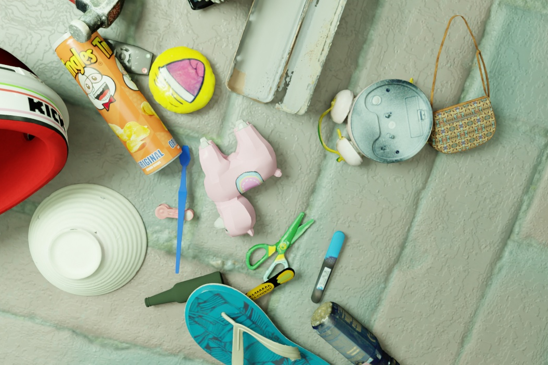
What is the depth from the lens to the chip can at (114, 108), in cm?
65.8
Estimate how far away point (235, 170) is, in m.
0.656
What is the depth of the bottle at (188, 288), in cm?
73.0
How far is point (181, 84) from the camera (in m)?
0.654
